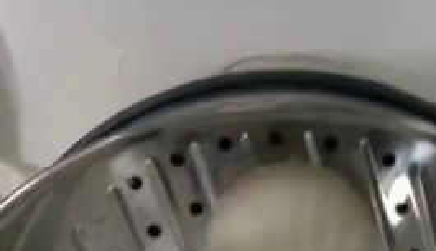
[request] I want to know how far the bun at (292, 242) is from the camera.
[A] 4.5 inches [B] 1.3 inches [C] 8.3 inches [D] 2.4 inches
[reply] [C]
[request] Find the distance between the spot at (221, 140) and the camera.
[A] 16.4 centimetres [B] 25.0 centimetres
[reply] [B]
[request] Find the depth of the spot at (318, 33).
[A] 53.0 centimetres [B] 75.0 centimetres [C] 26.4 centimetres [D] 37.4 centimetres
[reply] [D]
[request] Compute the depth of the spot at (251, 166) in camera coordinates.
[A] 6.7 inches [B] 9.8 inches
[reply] [B]
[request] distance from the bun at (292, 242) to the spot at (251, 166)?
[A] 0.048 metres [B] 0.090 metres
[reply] [A]
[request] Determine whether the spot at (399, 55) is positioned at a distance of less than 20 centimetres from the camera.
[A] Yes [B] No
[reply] [B]
